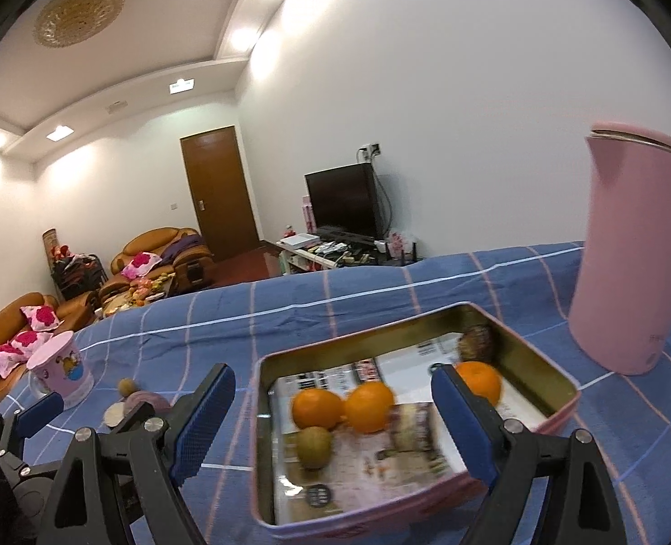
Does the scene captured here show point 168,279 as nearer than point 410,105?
No

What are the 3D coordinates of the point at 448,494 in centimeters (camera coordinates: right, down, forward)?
(5.6, 10.6, 9.4)

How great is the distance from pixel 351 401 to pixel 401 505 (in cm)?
9.3

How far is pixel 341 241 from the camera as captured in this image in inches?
74.44

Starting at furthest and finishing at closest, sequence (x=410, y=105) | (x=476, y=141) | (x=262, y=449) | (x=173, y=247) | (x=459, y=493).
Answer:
(x=173, y=247) > (x=410, y=105) > (x=476, y=141) > (x=262, y=449) > (x=459, y=493)

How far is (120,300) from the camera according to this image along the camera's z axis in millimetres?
1731

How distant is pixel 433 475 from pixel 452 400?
94 mm

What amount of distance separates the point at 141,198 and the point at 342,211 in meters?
3.33

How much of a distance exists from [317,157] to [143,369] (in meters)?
2.17

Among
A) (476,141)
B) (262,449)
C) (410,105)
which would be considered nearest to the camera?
(262,449)

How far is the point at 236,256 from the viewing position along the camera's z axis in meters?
4.22

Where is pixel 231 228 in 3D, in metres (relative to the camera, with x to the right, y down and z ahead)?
(-1.624, -0.709, 4.130)

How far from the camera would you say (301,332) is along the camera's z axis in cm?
28.4

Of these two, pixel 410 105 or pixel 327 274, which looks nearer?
pixel 327 274

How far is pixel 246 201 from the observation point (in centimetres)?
418.9

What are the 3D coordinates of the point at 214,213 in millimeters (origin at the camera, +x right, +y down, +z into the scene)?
(-1847, -931, 3944)

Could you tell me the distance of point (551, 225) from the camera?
791 mm

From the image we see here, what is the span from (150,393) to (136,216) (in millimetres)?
4248

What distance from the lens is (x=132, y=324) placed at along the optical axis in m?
0.32

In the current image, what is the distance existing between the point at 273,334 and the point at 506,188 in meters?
1.06

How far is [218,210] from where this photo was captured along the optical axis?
3.97 meters

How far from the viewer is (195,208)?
377.1cm

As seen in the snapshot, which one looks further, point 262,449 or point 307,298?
point 307,298
